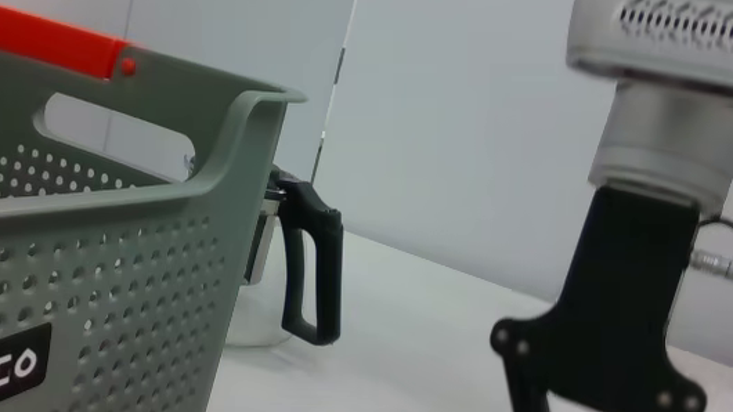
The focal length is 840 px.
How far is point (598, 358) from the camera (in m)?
0.386
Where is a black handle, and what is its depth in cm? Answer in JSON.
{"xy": [304, 212], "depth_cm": 55.6}
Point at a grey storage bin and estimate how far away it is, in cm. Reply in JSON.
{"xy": [3, 242], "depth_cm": 24.1}
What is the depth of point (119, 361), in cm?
31.0
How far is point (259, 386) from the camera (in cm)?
53.3
